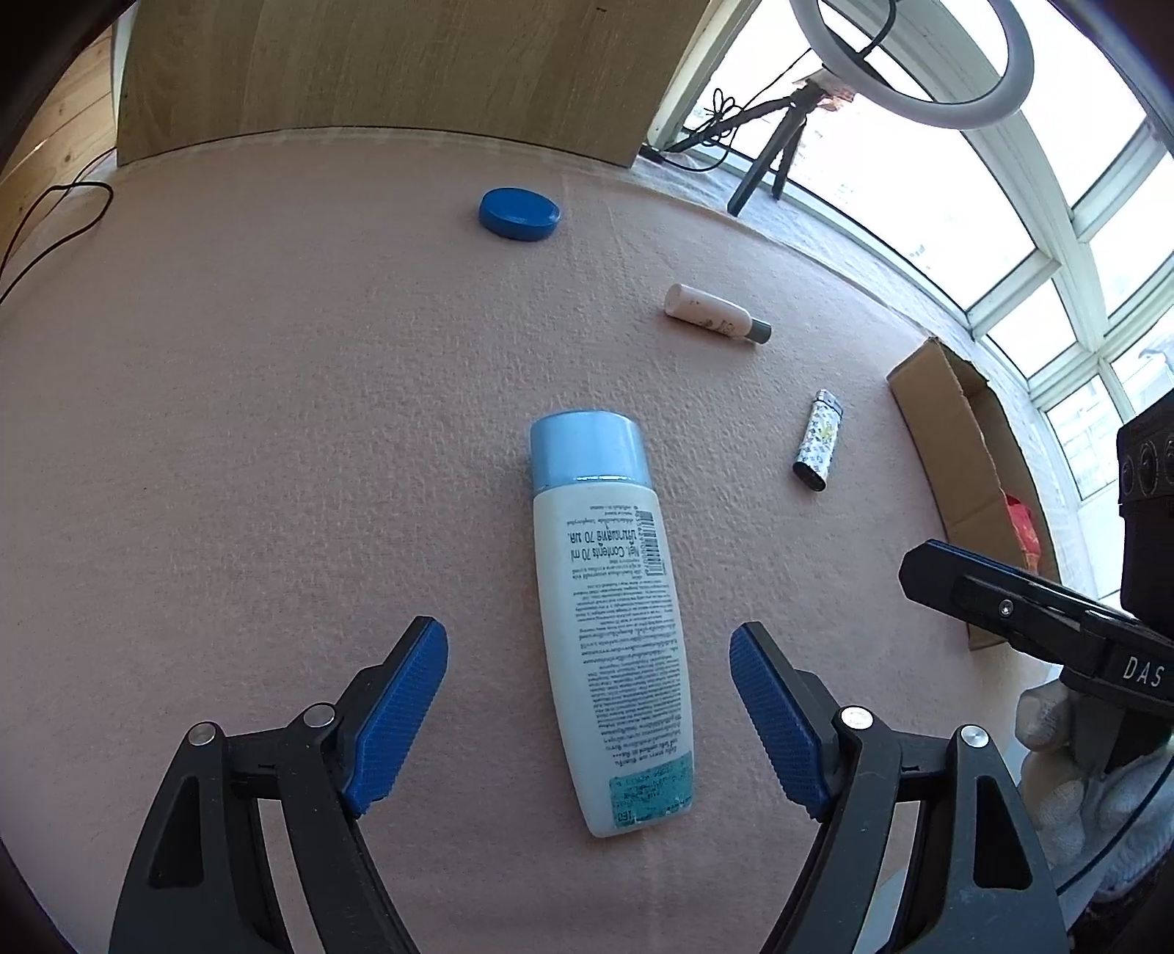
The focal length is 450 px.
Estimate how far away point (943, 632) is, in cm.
23.3
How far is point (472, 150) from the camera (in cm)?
27.6
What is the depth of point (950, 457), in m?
0.274
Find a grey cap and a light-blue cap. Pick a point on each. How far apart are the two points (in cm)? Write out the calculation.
Grey cap: at (761, 332), depth ≈ 25.7 cm
Light-blue cap: at (591, 451), depth ≈ 15.3 cm
Difference across the image ≈ 14.0 cm
Depth difference = 25.7 − 15.3 = 10.4 cm
Distance = √(difference across the image² + depth difference²) = √(14.0² + 10.4²) = 17.4 cm
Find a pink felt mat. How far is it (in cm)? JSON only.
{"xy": [257, 439], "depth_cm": 13.7}
